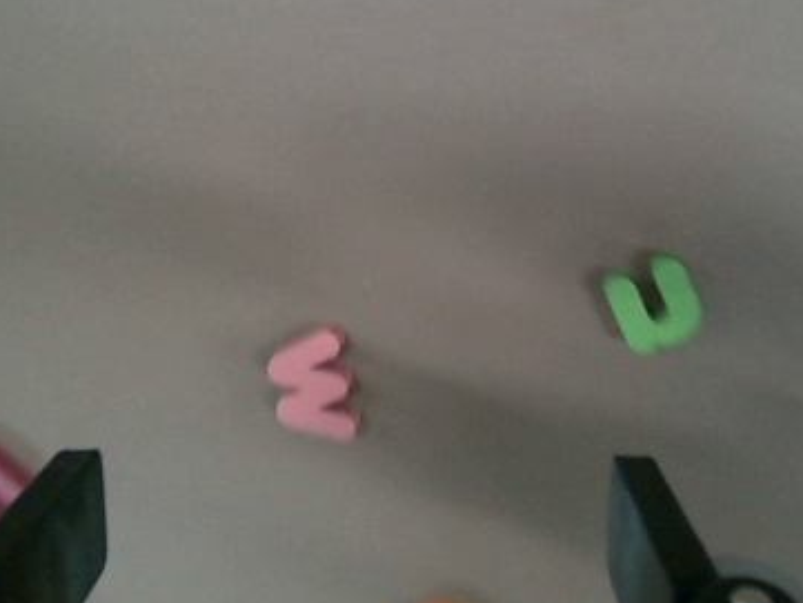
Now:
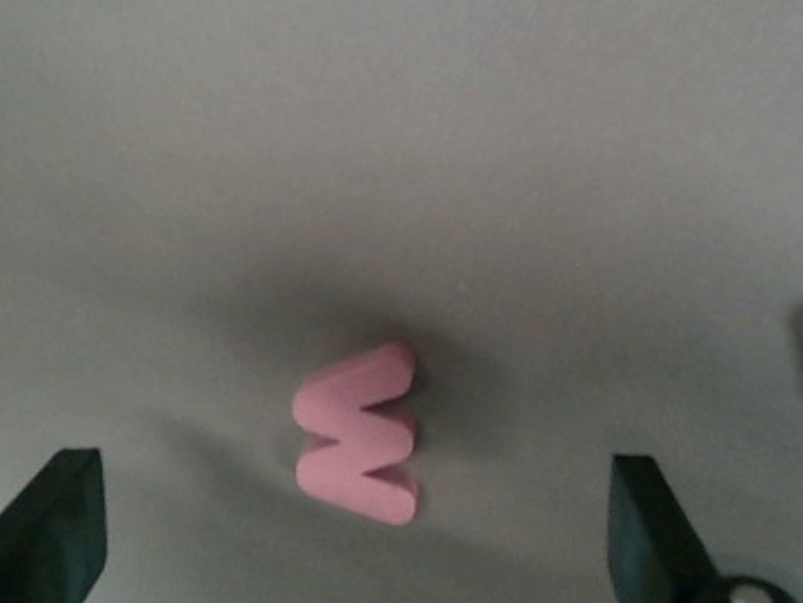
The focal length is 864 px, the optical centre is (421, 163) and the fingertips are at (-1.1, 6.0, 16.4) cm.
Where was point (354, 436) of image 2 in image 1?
[309, 385]
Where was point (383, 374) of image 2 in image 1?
[322, 344]
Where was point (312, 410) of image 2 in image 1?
[280, 371]
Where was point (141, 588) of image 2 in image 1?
[191, 497]
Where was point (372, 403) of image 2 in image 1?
[318, 363]
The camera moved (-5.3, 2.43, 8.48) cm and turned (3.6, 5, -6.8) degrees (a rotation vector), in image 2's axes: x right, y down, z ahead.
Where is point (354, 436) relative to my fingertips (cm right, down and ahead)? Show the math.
Match in image 1: (309, 385)
Lens distortion: small
Corrected for the turn = (309, 385) rotated by (-3.6, -5, 6.8) degrees = (199, 428)
Disparity in x = 199 − 354 = -155 px
Pixels from centre = 199 − 421 = -222 px
Depth = (focal length × move right − pixels from centre × move ahead) ÷ disparity = (864 × (-5.3) − (-222) × 8.48) ÷ (-155) = (-4579.2 − (-1882.56)) ÷ (-155) = -2696.64 ÷ (-155) = 17.4 cm
Right of the camera = (x − centre x) × depth ÷ focal length = (354 − 421) × 17.4 ÷ 864 = -1.3 cm
Down from the camera = (y − centre y) × depth ÷ focal length = (436 − 163) × 17.4 ÷ 864 = 5.5 cm
From the fingertips = (right, down, depth) − fingertips = (-1.3, 5.5, 17.4) − (-1.1, 6.0, 16.4) = (-0.2, -0.5, 1.0) cm
Between the fingers? maybe
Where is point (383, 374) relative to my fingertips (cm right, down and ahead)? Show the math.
Match in image 1: (322, 344)
Lens distortion: small
Corrected for the turn = (322, 344) rotated by (-3.6, -5, 6.8) degrees = (218, 387)
Disparity in x = 218 − 383 = -165 px
Pixels from centre = 218 − 421 = -203 px
Depth = (focal length × move right − pixels from centre × move ahead) ÷ disparity = (864 × (-5.3) − (-203) × 8.48) ÷ (-165) = (-4579.2 − (-1721.44)) ÷ (-165) = -2857.76 ÷ (-165) = 17.3 cm
Right of the camera = (x − centre x) × depth ÷ focal length = (383 − 421) × 17.3 ÷ 864 = -0.8 cm
Down from the camera = (y − centre y) × depth ÷ focal length = (374 − 163) × 17.3 ÷ 864 = 4.2 cm
From the fingertips = (right, down, depth) − fingertips = (-0.8, 4.2, 17.3) − (-1.1, 6.0, 16.4) = (0.3, -1.8, 0.9) cm
Between the fingers? maybe
